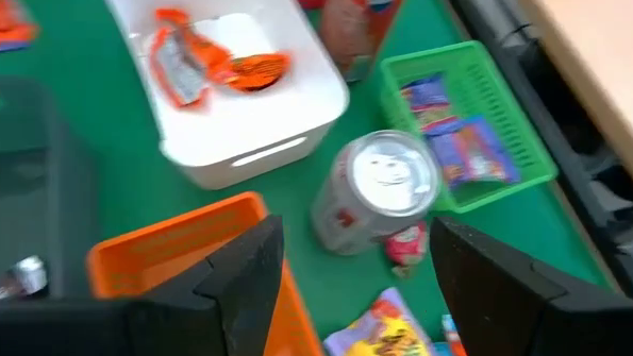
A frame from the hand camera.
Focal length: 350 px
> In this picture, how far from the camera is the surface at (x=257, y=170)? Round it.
Approximately 0.30 meters.
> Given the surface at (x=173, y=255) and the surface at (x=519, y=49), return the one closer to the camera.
the surface at (x=173, y=255)
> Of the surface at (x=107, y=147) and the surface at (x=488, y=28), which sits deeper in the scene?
Farther: the surface at (x=488, y=28)
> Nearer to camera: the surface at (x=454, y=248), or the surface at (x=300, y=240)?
The surface at (x=454, y=248).
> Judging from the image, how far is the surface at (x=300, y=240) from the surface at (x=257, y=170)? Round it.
My estimate is 0.07 meters.
